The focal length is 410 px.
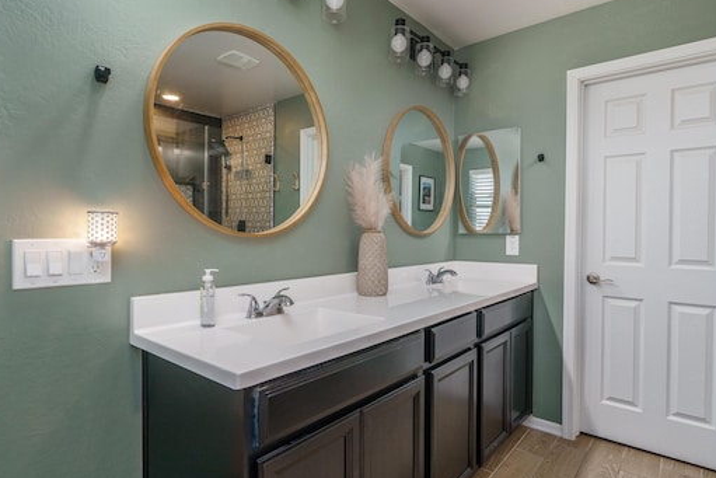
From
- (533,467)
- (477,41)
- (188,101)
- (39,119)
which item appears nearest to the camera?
(39,119)

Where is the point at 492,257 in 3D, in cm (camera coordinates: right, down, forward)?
(89, 12, 267)

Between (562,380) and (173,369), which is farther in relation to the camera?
(562,380)

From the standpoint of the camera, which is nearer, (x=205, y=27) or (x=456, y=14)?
(x=205, y=27)

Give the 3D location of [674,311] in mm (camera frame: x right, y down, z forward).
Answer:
(1658, 380, 2117)

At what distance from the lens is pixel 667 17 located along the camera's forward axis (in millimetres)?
2061

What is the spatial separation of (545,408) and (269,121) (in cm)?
224

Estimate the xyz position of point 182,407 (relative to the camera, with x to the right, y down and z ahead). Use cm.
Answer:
(-49, 47, 116)

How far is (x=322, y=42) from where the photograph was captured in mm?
1904

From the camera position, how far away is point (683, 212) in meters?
2.07

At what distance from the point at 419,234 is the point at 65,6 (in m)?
1.92

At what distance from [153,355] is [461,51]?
2.61 metres

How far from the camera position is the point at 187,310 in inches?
55.6

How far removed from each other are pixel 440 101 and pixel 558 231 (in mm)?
1124

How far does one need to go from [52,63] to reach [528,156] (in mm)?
2340

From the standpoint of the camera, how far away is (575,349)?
92.4 inches

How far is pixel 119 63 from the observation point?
1.28 m

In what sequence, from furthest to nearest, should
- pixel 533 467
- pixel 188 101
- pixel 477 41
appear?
1. pixel 477 41
2. pixel 533 467
3. pixel 188 101

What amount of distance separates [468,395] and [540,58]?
201cm

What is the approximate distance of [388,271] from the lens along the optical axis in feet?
7.26

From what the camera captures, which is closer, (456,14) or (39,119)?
(39,119)

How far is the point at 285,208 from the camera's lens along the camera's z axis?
1741 millimetres

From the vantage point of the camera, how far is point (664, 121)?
2.11 m
